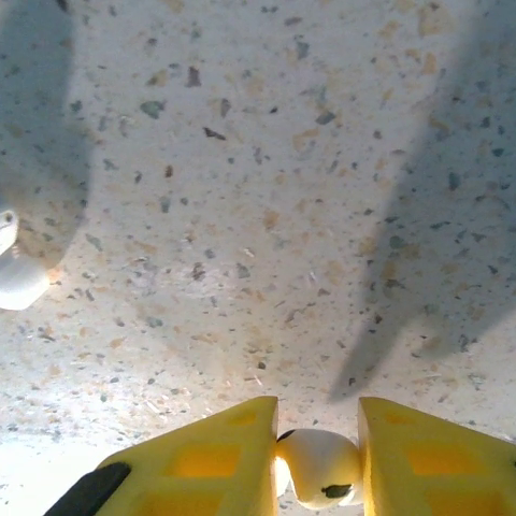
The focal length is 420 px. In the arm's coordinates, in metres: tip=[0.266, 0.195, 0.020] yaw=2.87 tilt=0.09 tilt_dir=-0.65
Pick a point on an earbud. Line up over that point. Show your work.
Earbud: at (314, 464)
Where the gripper would land: (319, 418)
Offset right in the image: about 0.000 m
Offset up in the image: about 0.000 m
Image right, in the arm's axes = (cos(yaw), sin(yaw)) = (cos(2.87), sin(2.87)) = (-0.963, 0.268)
Image up, in the arm's axes = (-sin(yaw), cos(yaw)) = (-0.268, -0.963)
Move = offset right * image right + offset up * image up = 0.000 * (-0.963, 0.268) + 0.000 * (-0.268, -0.963) = (0.000, 0.000) m
Target = tip + move = (0.266, 0.195) + (0.000, 0.000) = (0.266, 0.195) m
Distance to move = sqrt(0.000^2 + 0.000^2) = 0.000 m
Lined up before moving (within 0.02 m)? 0.000 < 0.02, so yes
